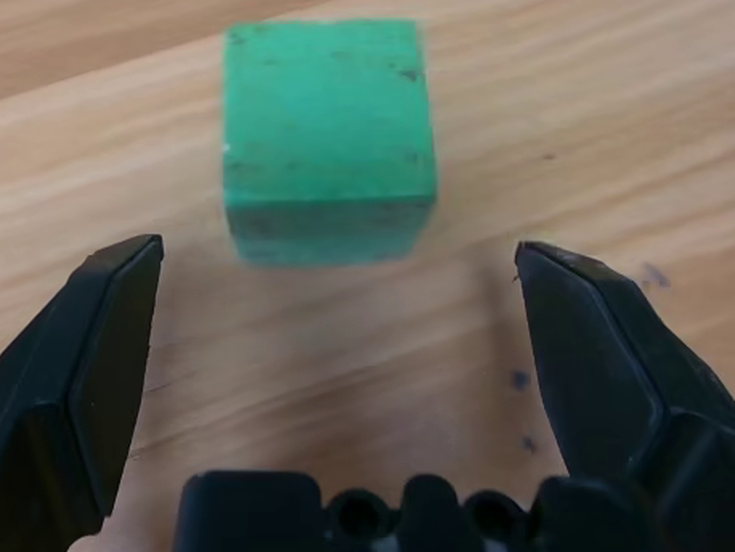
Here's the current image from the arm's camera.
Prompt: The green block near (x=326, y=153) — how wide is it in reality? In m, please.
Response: Probably around 0.038 m.

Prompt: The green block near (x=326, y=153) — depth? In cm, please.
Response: About 11.5 cm.

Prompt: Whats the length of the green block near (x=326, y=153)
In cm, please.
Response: It measures roughly 5.5 cm.

